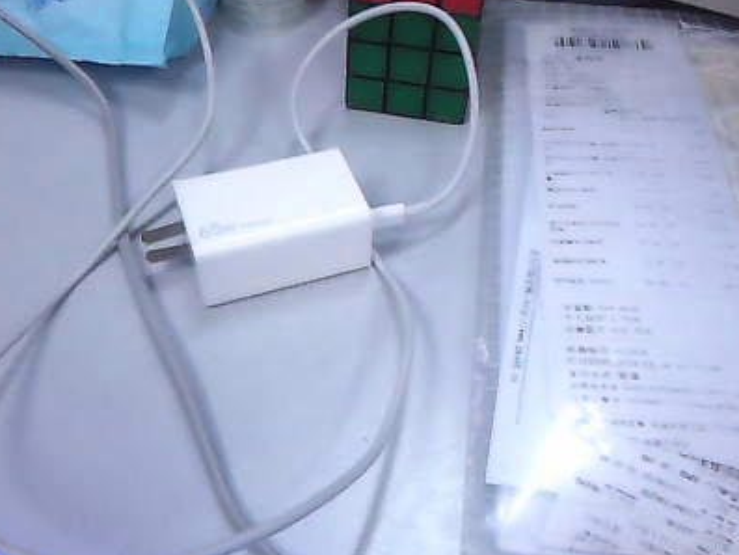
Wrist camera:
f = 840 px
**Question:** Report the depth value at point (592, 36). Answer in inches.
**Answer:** 17.1

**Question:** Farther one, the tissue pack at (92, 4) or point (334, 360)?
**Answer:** tissue pack at (92, 4)

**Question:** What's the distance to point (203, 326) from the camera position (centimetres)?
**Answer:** 31.3

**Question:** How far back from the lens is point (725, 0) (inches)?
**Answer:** 16.9

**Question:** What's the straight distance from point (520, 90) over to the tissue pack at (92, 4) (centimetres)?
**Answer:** 20.4

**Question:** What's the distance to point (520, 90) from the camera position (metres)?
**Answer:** 0.407

